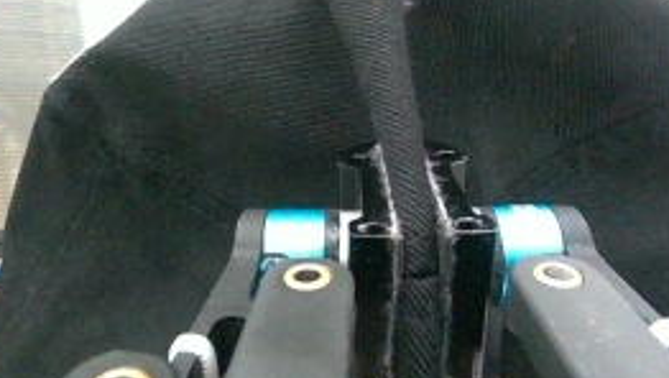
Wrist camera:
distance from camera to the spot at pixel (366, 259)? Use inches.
about 3.3 inches
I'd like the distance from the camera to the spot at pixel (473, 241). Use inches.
about 3.3 inches
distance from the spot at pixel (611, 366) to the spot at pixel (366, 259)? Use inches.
about 1.5 inches
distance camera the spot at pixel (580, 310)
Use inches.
about 2.6 inches
